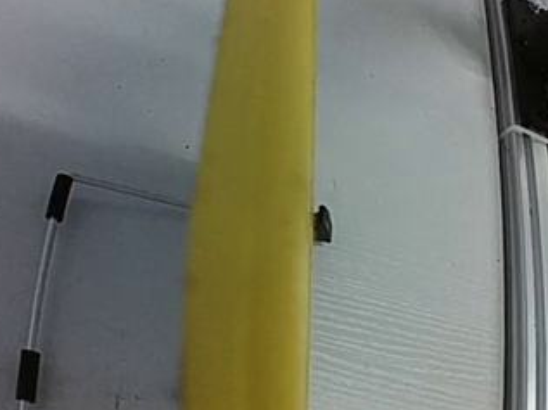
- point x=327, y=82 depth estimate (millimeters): 457
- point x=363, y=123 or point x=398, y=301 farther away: point x=363, y=123
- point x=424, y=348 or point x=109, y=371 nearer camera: point x=109, y=371
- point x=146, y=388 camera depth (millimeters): 302
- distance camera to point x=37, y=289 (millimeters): 306
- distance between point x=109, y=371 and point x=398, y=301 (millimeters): 192
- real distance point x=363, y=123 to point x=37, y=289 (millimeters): 270
